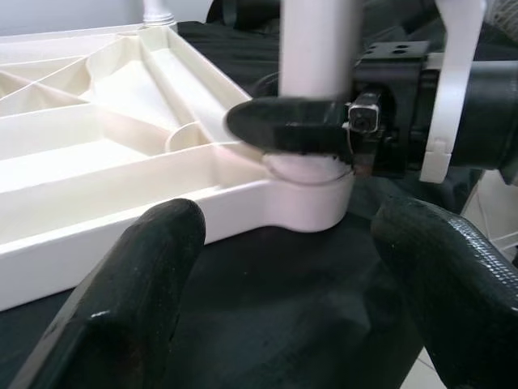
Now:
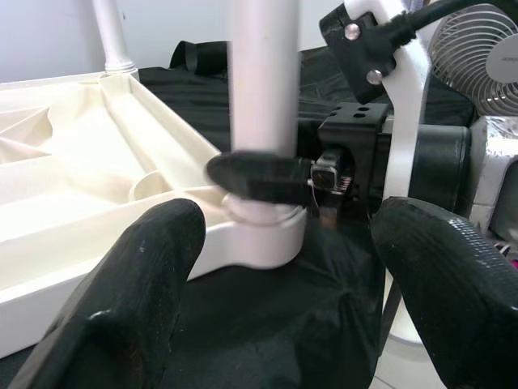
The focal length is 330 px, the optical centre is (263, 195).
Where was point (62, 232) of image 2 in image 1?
[99, 177]
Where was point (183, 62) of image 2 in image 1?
[220, 16]
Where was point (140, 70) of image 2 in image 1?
[178, 23]
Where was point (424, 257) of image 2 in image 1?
on the gripper
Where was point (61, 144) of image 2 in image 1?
[99, 94]
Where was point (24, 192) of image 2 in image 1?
[63, 139]
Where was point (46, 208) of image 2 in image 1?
[84, 156]
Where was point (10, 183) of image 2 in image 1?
[50, 129]
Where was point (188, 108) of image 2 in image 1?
[227, 62]
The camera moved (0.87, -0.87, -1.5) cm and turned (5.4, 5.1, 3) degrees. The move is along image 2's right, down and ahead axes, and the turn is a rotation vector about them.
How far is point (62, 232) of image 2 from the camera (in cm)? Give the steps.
In image 1: (99, 177)
Lens distortion: small
Corrected for the turn = (99, 177) rotated by (-5.4, -5.1, -3) degrees = (61, 218)
Parallax in y = 218 - 232 = -14 px
Pixels from centre = 218 - 195 = 23 px
Depth = (focal length * move down - pixels from centre * move ahead) / parallax = (330 * (-0.87) - 23 * (-1.5)) / (-14) = (-287.1 - (-34.5)) / (-14) = -252.6 / (-14) = 18.0 cm
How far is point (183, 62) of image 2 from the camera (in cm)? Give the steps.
In image 1: (220, 16)
Lens distortion: small
Corrected for the turn = (220, 16) rotated by (-5.4, -5.1, -3) degrees = (184, 55)
Parallax in y = 55 - 62 = -7 px, too small to triangulate
Estimated depth ≈ 63.1 cm
